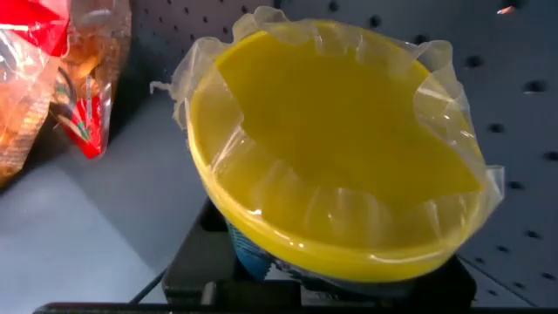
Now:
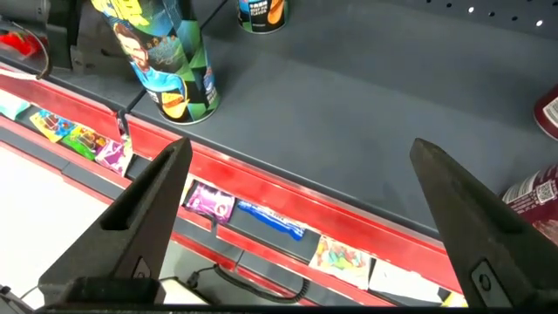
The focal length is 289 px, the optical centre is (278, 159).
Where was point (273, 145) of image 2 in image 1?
out of view
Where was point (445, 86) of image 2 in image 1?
out of view
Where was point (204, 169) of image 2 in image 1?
out of view
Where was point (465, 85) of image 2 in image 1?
out of view
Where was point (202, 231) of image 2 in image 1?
out of view
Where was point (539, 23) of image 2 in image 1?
out of view
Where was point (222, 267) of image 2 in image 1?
out of view
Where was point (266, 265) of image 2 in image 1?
out of view
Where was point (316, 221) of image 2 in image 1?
out of view
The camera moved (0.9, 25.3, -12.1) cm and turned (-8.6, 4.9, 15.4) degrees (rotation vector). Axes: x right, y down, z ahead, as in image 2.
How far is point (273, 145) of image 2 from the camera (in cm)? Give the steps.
In image 1: out of view, so can't triangulate
Depth: about 28.3 cm
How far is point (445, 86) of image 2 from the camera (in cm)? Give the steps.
In image 1: out of view, so can't triangulate
Depth: about 31.6 cm
